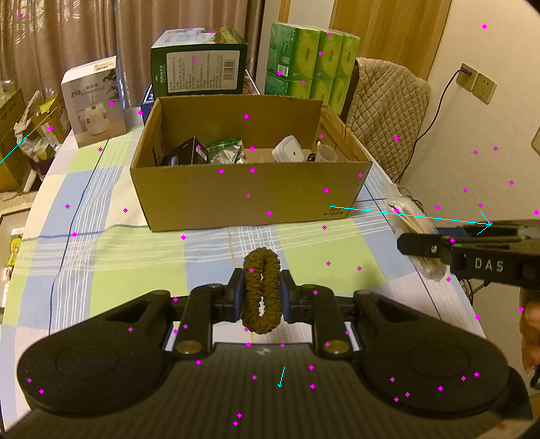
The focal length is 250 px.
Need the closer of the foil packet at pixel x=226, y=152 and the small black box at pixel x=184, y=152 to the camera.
The small black box, I think.
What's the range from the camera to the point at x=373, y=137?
It's about 86.0 centimeters away.
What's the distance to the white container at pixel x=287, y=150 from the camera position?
Around 46.5 centimeters.
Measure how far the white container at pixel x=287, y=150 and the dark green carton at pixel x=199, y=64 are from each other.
25.9 centimeters
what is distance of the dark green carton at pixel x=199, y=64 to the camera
It's 44.2 centimeters away.
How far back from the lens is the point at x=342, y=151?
42.1 centimeters.
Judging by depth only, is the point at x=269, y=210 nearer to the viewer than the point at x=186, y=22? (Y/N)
Y
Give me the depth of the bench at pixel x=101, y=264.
Close to 31.7 centimeters.
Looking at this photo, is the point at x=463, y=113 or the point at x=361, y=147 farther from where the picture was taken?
The point at x=463, y=113, by depth.
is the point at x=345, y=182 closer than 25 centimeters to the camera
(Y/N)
N
